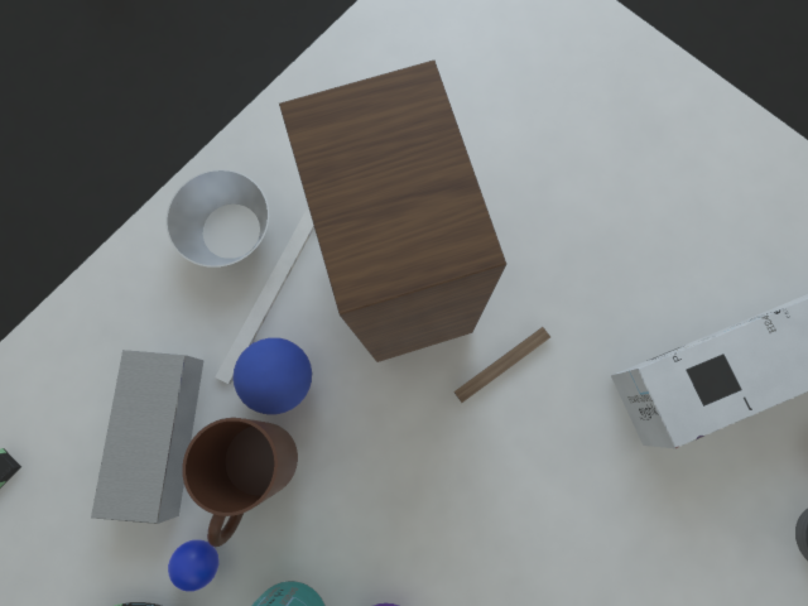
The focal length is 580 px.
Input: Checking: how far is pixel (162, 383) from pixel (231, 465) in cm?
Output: 9.4
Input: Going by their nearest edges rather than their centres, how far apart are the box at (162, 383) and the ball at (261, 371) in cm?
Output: 4.2
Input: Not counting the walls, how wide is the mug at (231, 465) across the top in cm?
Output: 6.7
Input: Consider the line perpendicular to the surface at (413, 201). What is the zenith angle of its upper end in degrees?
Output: 0
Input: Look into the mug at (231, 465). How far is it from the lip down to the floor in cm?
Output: 8.0
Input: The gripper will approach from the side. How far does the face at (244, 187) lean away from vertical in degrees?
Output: 25
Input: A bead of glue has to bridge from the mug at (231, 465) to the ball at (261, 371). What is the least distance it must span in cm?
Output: 0.6
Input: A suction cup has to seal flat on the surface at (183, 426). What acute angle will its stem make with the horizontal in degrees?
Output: 0
